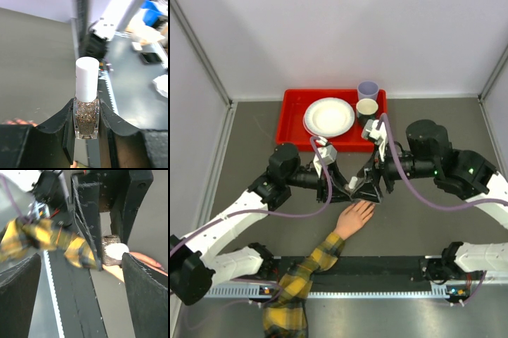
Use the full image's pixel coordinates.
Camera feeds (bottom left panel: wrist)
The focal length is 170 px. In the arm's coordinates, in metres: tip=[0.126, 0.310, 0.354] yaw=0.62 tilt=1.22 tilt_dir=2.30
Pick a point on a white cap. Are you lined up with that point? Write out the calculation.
White cap: at (115, 251)
Spot straight below the gripper: (98, 266)
Error right in the image ≈ 0.025 m
Error up in the image ≈ 0.012 m
Image right, in the arm's axes = (cos(yaw), sin(yaw)) = (cos(0.62), sin(0.62)) = (0.814, 0.581)
Image up, in the arm's axes = (-sin(yaw), cos(yaw)) = (-0.581, 0.814)
Move = error right · image right + error up · image up = 0.025 · (0.814, 0.581) + 0.012 · (-0.581, 0.814) = (0.013, 0.024) m
New position = tip + move = (0.126, 0.310) + (0.013, 0.024) = (0.139, 0.334) m
Distance to move = √(0.013² + 0.024²) = 0.027 m
Lined up (within 0.02 m)? 0.027 ≥ 0.02, so no
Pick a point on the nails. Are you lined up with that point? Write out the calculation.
Nails: at (159, 264)
Spot straight below the gripper: (98, 266)
Error right in the image ≈ 0.099 m
Error up in the image ≈ 0.037 m
Image right, in the arm's axes = (cos(yaw), sin(yaw)) = (cos(0.62), sin(0.62)) = (0.814, 0.581)
Image up, in the arm's axes = (-sin(yaw), cos(yaw)) = (-0.581, 0.814)
Move = error right · image right + error up · image up = 0.099 · (0.814, 0.581) + 0.037 · (-0.581, 0.814) = (0.059, 0.088) m
New position = tip + move = (0.126, 0.310) + (0.059, 0.088) = (0.185, 0.398) m
Distance to move = √(0.059² + 0.088²) = 0.106 m
Lined up (within 0.02 m)? 0.106 ≥ 0.02, so no
